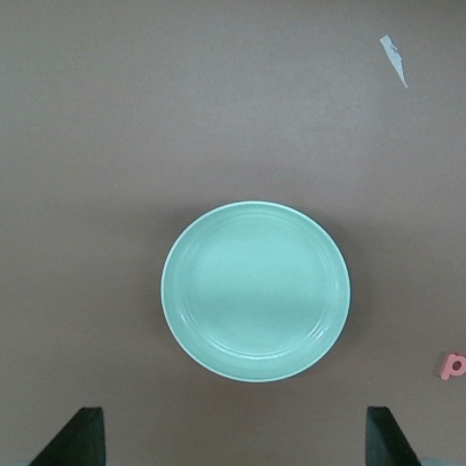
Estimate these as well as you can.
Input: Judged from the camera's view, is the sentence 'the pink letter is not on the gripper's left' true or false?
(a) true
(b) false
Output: (a) true
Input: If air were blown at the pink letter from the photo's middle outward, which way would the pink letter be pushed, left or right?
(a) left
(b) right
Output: (b) right
